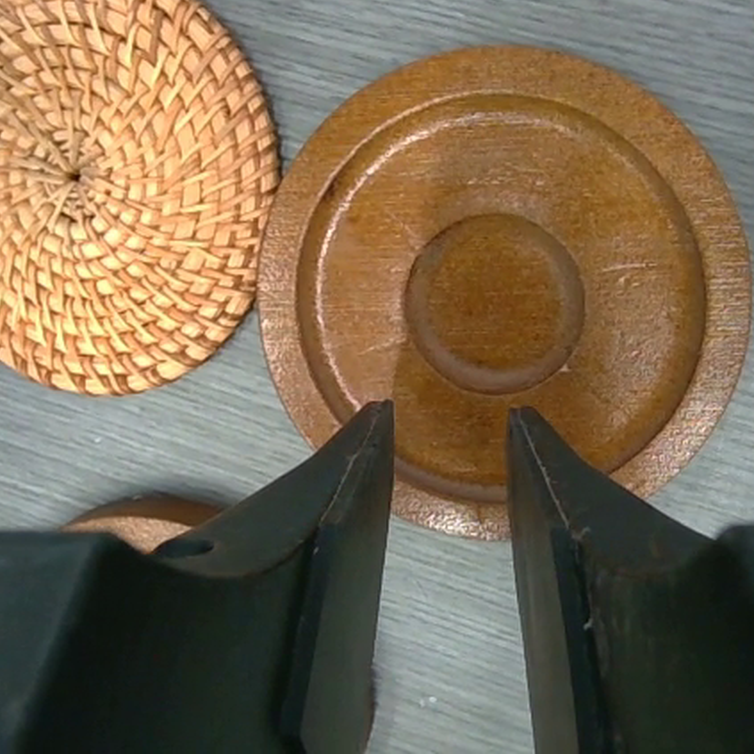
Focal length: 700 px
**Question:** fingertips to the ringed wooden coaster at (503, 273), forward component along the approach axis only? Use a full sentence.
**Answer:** Projected onto the approach axis, the distance from the fingertips to the ringed wooden coaster at (503, 273) comes to 0.03 metres.

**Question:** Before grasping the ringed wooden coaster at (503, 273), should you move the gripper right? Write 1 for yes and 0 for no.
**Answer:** 1

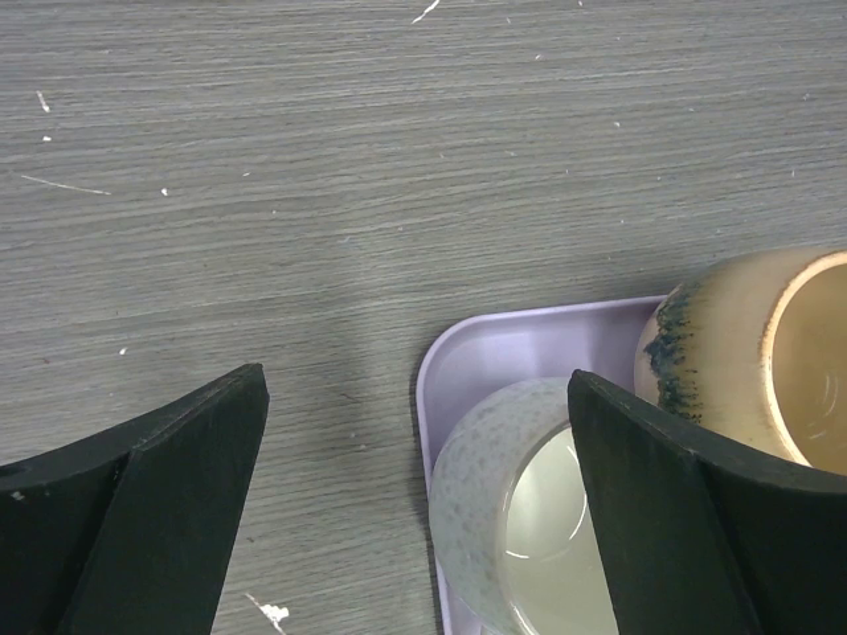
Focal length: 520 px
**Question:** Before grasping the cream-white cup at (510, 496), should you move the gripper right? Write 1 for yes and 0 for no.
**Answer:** 1

